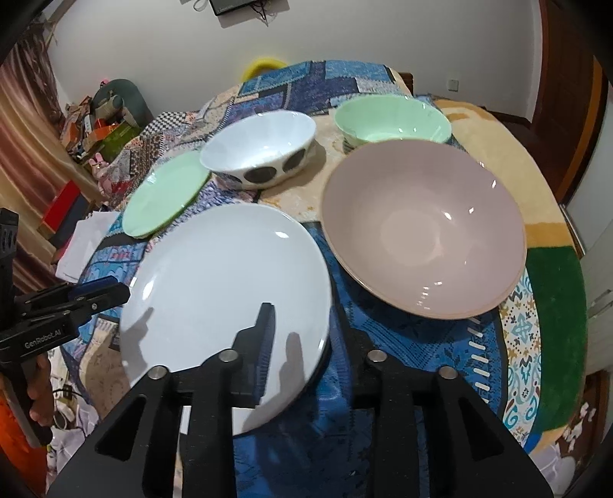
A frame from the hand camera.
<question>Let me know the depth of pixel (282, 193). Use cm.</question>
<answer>24.0</answer>
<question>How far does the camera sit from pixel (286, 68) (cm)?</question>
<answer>61.9</answer>
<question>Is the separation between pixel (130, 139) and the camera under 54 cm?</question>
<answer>no</answer>
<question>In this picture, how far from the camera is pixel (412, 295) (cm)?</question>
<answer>15.0</answer>
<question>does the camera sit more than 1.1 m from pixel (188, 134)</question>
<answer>no</answer>
